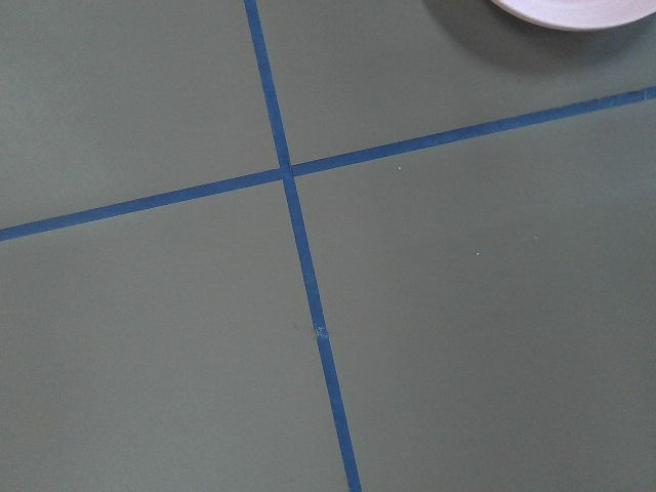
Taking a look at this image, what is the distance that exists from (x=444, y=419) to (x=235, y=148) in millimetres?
285

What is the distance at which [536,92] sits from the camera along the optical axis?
401 mm

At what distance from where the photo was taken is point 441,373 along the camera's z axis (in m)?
0.393

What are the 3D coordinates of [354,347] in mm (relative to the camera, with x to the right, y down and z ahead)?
(21, 82, 395)

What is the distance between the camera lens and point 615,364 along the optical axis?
391 mm

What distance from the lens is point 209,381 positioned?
1.299ft

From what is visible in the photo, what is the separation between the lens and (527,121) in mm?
400

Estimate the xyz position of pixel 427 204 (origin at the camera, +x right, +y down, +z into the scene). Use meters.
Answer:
(0.083, -0.037, 0.399)

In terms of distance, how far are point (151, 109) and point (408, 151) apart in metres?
0.221

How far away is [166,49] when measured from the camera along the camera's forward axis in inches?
16.04

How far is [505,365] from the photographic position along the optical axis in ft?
1.289

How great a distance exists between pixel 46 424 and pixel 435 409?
0.324m

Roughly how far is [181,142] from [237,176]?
0.055 metres

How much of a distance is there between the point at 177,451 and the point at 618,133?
0.453 metres

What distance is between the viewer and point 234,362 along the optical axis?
396mm

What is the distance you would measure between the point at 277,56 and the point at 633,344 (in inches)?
15.06

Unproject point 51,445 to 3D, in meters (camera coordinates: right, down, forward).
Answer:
(-0.231, 0.164, 0.396)

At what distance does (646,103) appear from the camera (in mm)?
399
